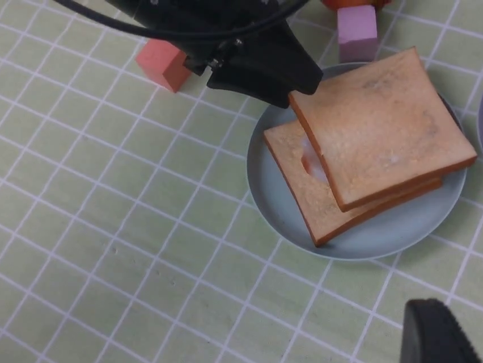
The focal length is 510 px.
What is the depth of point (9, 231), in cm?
50.3
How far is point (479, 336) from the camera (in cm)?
39.1
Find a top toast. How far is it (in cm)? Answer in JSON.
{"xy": [388, 140], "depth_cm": 41.2}
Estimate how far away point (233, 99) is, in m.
0.508
